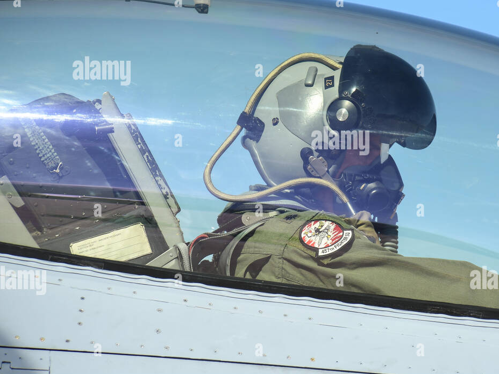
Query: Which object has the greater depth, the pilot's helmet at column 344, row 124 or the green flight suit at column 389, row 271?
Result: pilot's helmet
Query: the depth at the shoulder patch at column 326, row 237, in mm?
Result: 988
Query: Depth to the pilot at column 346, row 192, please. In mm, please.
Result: 1095
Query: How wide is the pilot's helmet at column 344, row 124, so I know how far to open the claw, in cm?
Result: 27.5
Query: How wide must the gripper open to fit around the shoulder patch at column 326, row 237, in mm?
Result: 81
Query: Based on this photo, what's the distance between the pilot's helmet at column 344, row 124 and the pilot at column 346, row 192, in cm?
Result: 11.7
